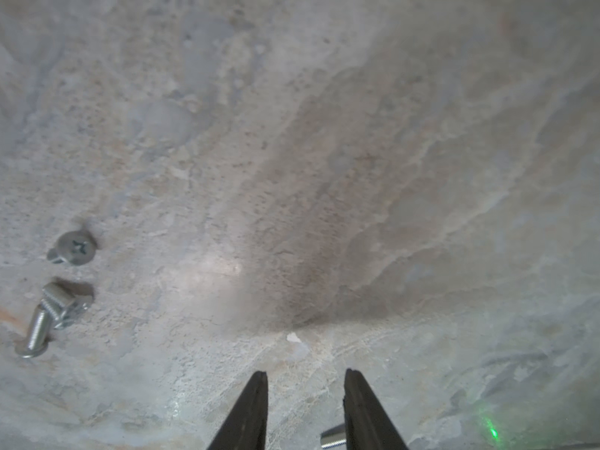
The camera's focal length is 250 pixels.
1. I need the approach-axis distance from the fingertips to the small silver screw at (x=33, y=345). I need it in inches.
0.6 inches
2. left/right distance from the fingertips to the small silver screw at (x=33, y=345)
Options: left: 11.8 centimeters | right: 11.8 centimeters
left: 11.8 centimeters
